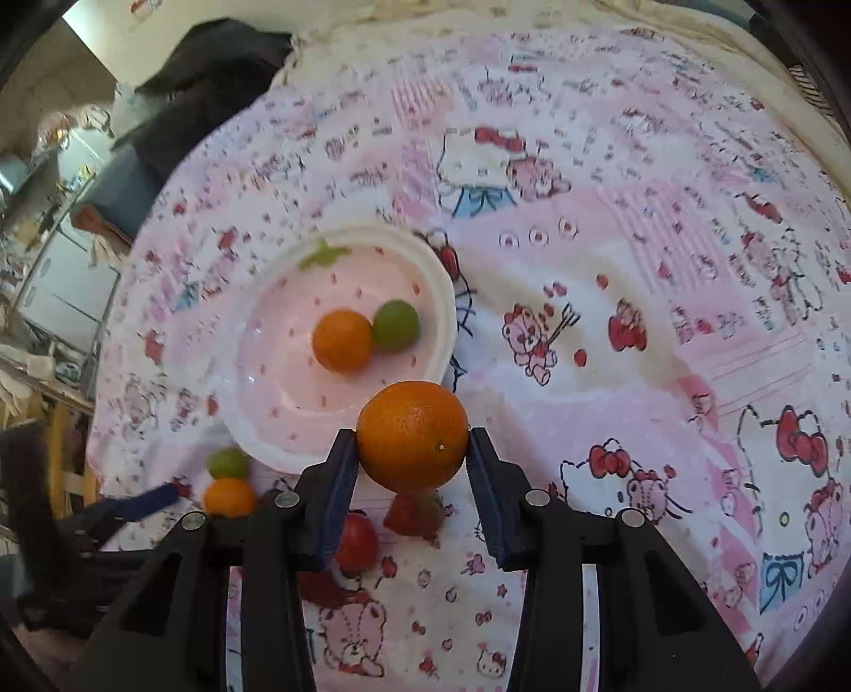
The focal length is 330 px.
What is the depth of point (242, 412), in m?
0.224
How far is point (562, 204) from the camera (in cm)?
20.4
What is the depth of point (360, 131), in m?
0.347
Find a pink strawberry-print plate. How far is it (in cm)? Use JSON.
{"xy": [285, 409], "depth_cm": 23.3}
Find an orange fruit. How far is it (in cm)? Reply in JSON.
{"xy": [412, 428], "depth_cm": 10.5}
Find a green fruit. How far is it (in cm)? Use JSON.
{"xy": [394, 323], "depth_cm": 21.1}
